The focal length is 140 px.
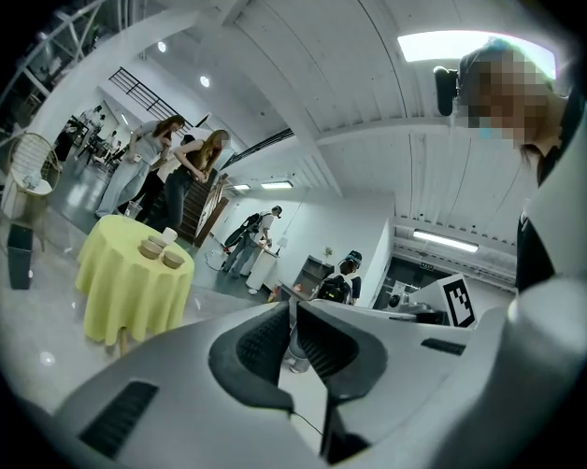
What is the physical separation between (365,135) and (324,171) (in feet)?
3.092

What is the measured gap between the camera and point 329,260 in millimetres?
2179

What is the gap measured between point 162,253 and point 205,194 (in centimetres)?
430.2

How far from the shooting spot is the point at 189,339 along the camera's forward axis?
0.165 ft

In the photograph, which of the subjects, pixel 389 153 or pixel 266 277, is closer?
pixel 389 153

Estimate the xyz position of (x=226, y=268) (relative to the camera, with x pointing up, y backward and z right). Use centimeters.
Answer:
(-63.5, -244.0, -123.5)

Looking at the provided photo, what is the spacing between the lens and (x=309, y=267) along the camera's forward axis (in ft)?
7.382

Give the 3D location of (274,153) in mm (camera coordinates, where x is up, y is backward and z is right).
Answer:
(1612, -2579, -377)

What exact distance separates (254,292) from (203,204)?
3.190 meters

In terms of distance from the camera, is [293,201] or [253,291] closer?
[253,291]

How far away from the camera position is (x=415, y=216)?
2.177 metres

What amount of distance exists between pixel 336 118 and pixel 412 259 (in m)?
4.002

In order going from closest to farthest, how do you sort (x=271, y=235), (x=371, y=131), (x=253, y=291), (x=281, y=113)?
(x=371, y=131)
(x=281, y=113)
(x=253, y=291)
(x=271, y=235)

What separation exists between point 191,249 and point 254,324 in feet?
9.704

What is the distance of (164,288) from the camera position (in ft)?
1.546

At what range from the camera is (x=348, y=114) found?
1339 mm

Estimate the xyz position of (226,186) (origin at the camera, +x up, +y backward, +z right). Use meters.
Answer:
(1.758, -4.722, -2.428)

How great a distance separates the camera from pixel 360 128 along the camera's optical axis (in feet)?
4.337

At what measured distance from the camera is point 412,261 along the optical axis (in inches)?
133.28

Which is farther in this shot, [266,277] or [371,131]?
[266,277]

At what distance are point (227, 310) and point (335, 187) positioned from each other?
2565 mm

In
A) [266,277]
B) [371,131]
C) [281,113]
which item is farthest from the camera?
[266,277]

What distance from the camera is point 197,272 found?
1.754m
